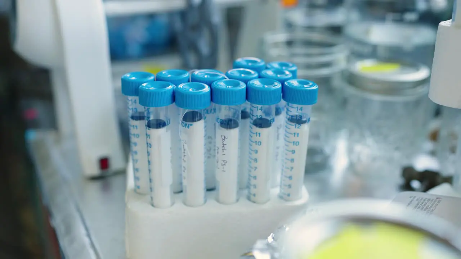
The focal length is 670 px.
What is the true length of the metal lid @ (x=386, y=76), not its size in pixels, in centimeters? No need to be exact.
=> 7
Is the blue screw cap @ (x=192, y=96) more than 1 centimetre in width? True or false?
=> true
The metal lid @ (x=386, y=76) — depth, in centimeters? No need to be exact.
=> 56
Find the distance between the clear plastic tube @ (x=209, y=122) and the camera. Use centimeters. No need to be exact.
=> 47
